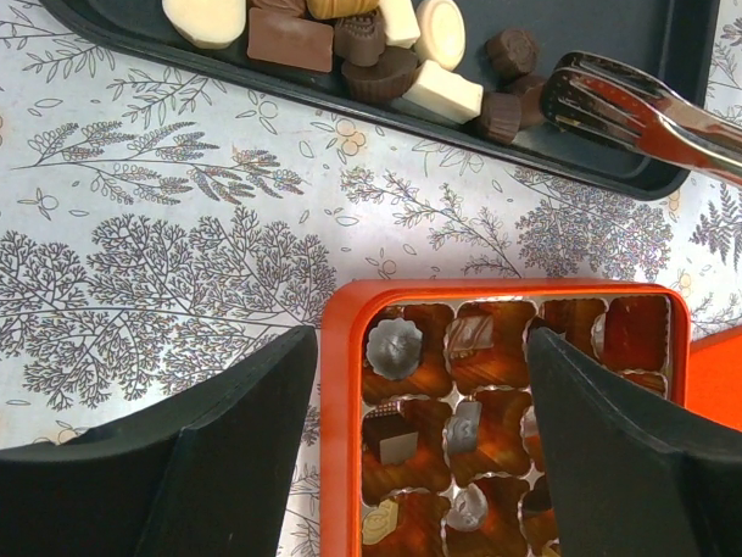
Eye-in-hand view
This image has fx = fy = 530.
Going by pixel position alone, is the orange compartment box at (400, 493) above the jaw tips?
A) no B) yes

A) no

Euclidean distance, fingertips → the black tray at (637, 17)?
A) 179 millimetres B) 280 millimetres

B) 280 millimetres

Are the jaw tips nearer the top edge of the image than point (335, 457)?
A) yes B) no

A) yes

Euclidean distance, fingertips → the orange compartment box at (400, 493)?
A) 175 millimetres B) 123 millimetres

B) 123 millimetres

